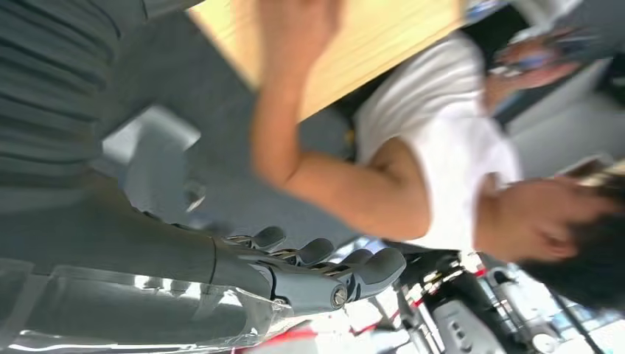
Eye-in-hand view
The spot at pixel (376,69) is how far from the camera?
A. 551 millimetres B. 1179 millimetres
A
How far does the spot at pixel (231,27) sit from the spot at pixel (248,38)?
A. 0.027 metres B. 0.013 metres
A
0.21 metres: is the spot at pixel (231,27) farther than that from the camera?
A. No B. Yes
B
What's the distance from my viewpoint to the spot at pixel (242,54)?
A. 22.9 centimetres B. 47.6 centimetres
B
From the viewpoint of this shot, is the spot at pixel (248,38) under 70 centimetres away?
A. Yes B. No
A
